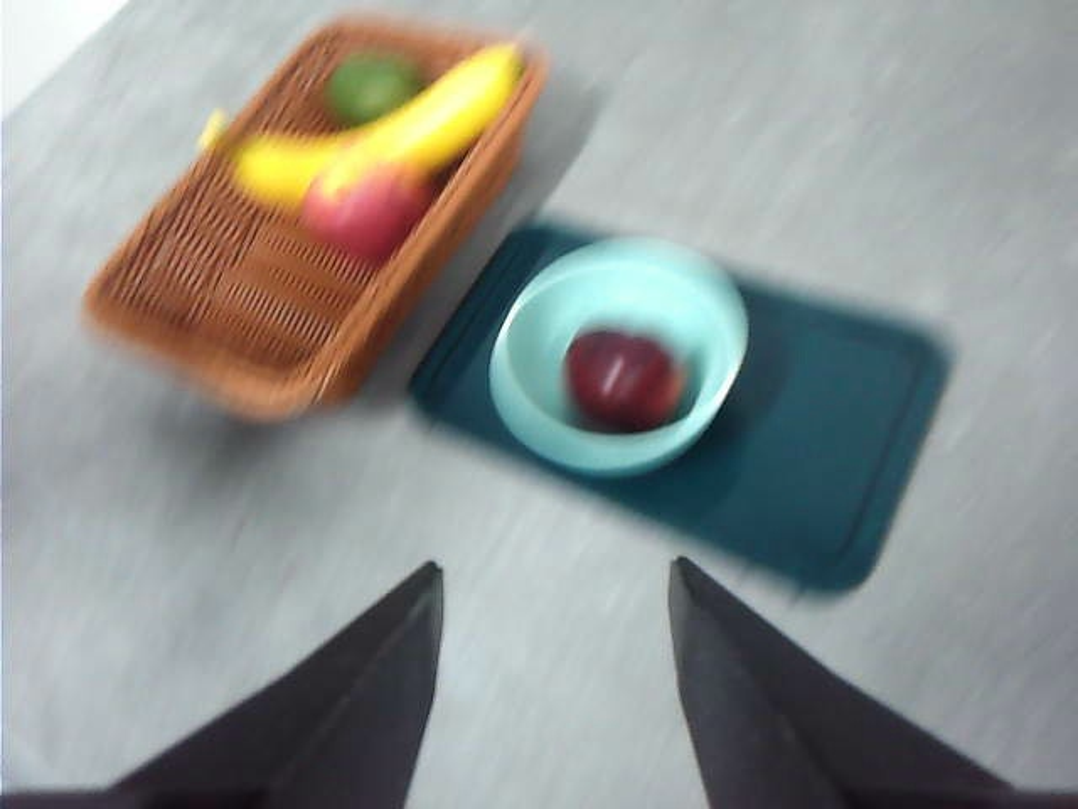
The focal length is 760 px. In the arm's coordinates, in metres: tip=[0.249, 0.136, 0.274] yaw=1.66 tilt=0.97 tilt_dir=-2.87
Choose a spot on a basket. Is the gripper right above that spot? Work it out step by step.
Basket: pixel (275, 321)
Where the gripper would land: (695, 782)
Gap right in the image ≈ -0.243 m
Gap up in the image ≈ 0.270 m
Image right, in the arm's axes = (cos(yaw), sin(yaw)) = (cos(1.66), sin(1.66)) = (-0.089, 0.996)
Image up, in the arm's axes = (-sin(yaw), cos(yaw)) = (-0.996, -0.089)
Move = gap right × image right + gap up × image up = -0.243 × (-0.089, 0.996) + 0.270 × (-0.996, -0.089) = (-0.247, -0.266) m
Goal = tip + move = (0.249, 0.136) + (-0.247, -0.266) = (0.002, -0.130) m
Distance to move = √((-0.247)² + (-0.266)²) = 0.363 m
Lined up (within 0.02 m)? 0.363 ≥ 0.02, so no
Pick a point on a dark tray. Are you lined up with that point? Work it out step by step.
Dark tray: pixel (792, 484)
Where the gripper would land: (695, 782)
Gap right in the image ≈ 0.061 m
Gap up in the image ≈ 0.131 m
Image right, in the arm's axes = (cos(yaw), sin(yaw)) = (cos(1.66), sin(1.66)) = (-0.089, 0.996)
Image up, in the arm's axes = (-sin(yaw), cos(yaw)) = (-0.996, -0.089)
Move = gap right × image right + gap up × image up = 0.061 × (-0.089, 0.996) + 0.131 × (-0.996, -0.089) = (-0.136, 0.049) m
Goal = tip + move = (0.249, 0.136) + (-0.136, 0.049) = (0.113, 0.185) m
Distance to move = √((-0.136)² + 0.049²) = 0.145 m
Lined up (within 0.02 m)? 0.145 ≥ 0.02, so no
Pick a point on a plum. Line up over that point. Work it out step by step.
Plum: pixel (627, 383)
Where the gripper would land: (695, 782)
Gap right in the image ≈ -0.011 m
Gap up in the image ≈ 0.162 m
Image right, in the arm's axes = (cos(yaw), sin(yaw)) = (cos(1.66), sin(1.66)) = (-0.089, 0.996)
Image up, in the arm's axes = (-sin(yaw), cos(yaw)) = (-0.996, -0.089)
Move = gap right × image right + gap up × image up = -0.011 × (-0.089, 0.996) + 0.162 × (-0.996, -0.089) = (-0.160, -0.025) m
Goal = tip + move = (0.249, 0.136) + (-0.160, -0.025) = (0.089, 0.111) m
Distance to move = √((-0.160)² + (-0.025)²) = 0.162 m
Lined up already (within 0.02 m)? 0.162 ≥ 0.02, so no
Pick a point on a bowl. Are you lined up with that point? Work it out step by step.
Bowl: pixel (652, 287)
Where the gripper would land: (695, 782)
Gap right in the image ≈ 0.004 m
Gap up in the image ≈ 0.228 m
Image right, in the arm's axes = (cos(yaw), sin(yaw)) = (cos(1.66), sin(1.66)) = (-0.089, 0.996)
Image up, in the arm's axes = (-sin(yaw), cos(yaw)) = (-0.996, -0.089)
Move = gap right × image right + gap up × image up = 0.004 × (-0.089, 0.996) + 0.228 × (-0.996, -0.089) = (-0.227, -0.016) m
Goal = tip + move = (0.249, 0.136) + (-0.227, -0.016) = (0.022, 0.120) m
Distance to move = √((-0.227)² + (-0.016)²) = 0.228 m
Lined up (within 0.02 m)? 0.228 ≥ 0.02, so no
